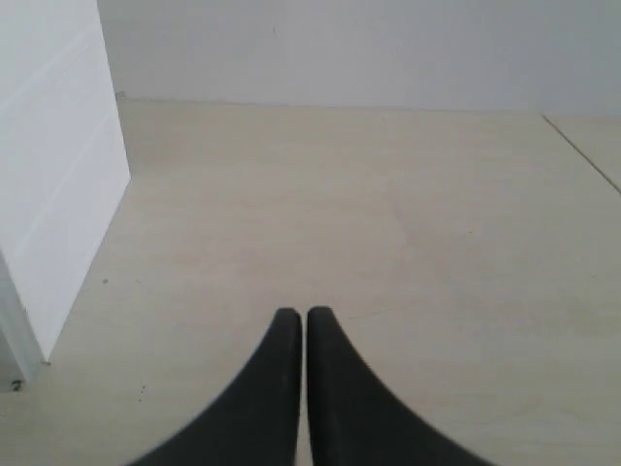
As far as I can tell, the pale wall at pixel x=340, y=48 is 640 millimetres from the camera.
For point x=87, y=424 versus point x=80, y=44, the deeper object is point x=80, y=44.
Looking through the camera, point x=106, y=19 is about 613 millimetres away.
Measured from the camera, point x=545, y=288 is 388 millimetres away.
The camera's distance to point x=99, y=339 comes out to 326 millimetres.
